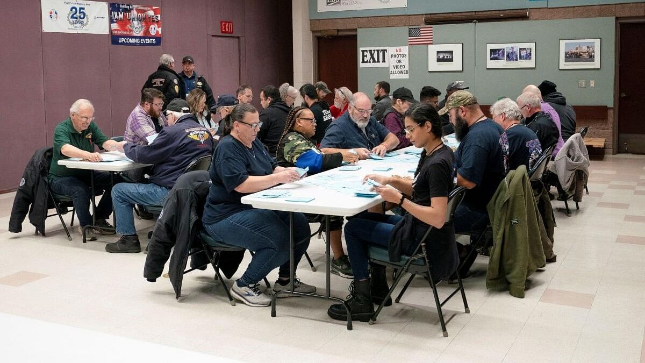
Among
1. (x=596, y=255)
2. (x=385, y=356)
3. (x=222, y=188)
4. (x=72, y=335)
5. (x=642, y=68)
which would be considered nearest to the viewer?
(x=72, y=335)

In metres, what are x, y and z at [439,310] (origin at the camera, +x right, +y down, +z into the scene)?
(0.65, 0.71, 3.75)

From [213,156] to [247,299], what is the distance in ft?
3.05

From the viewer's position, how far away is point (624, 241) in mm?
5711

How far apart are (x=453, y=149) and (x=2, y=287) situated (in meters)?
3.77

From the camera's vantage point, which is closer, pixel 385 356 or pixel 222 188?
pixel 385 356

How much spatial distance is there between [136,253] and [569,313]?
338cm

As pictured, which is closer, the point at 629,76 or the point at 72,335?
the point at 72,335

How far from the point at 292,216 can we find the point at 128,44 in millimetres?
7139

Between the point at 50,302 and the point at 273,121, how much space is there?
3.15 metres

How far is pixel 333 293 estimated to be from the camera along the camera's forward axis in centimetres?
450

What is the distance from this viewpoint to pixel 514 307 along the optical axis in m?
4.18

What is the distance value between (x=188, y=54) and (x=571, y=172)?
705 centimetres

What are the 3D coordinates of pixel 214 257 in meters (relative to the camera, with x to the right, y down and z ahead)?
(-0.72, 0.51, 4.48)

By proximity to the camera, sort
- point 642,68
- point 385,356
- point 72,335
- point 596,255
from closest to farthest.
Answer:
1. point 72,335
2. point 385,356
3. point 596,255
4. point 642,68

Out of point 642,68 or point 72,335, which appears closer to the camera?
point 72,335

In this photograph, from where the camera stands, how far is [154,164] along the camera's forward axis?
5.48 metres

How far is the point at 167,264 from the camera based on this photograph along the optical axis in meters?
5.25

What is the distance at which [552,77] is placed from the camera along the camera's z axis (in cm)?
1127

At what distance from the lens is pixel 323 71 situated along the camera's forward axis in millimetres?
13594

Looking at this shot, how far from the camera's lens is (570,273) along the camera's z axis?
4.87 m

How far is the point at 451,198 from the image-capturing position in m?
3.65

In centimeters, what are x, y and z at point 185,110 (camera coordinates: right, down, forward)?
(-117, -61, 579)
